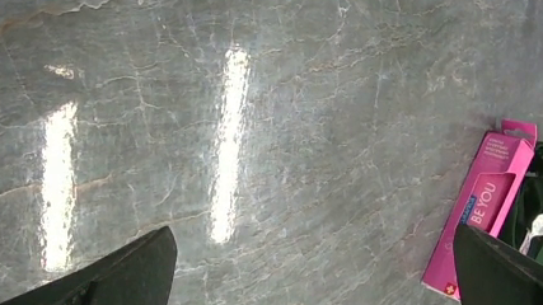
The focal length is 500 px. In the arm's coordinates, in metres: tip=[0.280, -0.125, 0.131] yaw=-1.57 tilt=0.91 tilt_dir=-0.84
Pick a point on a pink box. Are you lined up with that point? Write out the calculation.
Pink box: at (499, 167)
Going straight down, the gripper lands at: (132, 155)
Offset right in the image ≈ 0.334 m
Offset up in the image ≈ -0.073 m
Image right, in the arm's axes = (cos(yaw), sin(yaw)) = (cos(-1.57), sin(-1.57)) = (0.001, -1.000)
Image up, in the arm's axes = (-sin(yaw), cos(yaw)) = (1.000, 0.001)
Move = offset right × image right + offset up × image up = 0.334 × (0.001, -1.000) + (-0.073) × (1.000, 0.001) = (-0.073, -0.334) m
Target = tip + move = (0.280, -0.125) + (-0.073, -0.334) = (0.207, -0.459) m
Distance to move = √((-0.073)² + (-0.334)²) = 0.342 m
Lined up (within 0.02 m)? 0.342 ≥ 0.02, so no
